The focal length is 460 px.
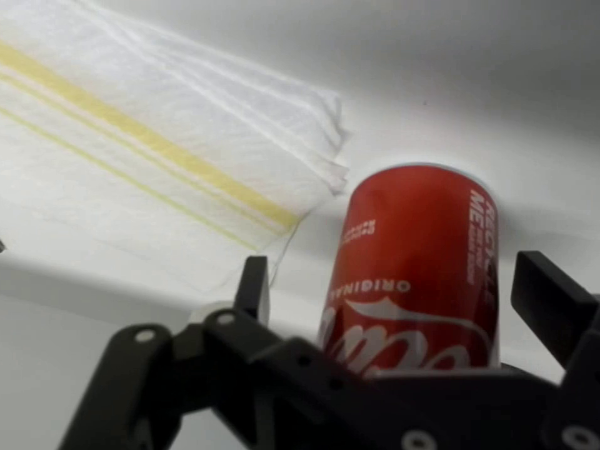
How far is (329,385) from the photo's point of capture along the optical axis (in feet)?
0.275

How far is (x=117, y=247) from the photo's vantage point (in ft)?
0.899

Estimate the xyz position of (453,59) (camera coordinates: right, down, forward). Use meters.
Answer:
(0.044, -0.047, 0.129)

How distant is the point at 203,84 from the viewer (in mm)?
159

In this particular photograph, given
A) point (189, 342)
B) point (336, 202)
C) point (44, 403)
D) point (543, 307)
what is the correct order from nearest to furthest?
point (189, 342)
point (543, 307)
point (336, 202)
point (44, 403)

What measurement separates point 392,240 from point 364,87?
4.9 cm

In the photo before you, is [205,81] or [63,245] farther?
[63,245]

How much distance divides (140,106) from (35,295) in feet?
0.895

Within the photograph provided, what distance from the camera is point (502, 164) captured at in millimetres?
154

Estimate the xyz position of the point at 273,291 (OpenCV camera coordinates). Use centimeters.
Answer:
(-1.6, 3.9, 26.9)

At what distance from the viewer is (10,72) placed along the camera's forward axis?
0.175 meters

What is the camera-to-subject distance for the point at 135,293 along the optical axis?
327 mm

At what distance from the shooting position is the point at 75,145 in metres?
0.203

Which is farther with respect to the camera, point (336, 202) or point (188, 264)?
point (188, 264)

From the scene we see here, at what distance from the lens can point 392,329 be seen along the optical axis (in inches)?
5.15

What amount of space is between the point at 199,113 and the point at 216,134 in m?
0.011

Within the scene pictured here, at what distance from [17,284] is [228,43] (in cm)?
31.9

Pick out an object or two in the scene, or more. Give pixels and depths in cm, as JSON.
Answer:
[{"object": "Cola can", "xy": [415, 243], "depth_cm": 14.3}]
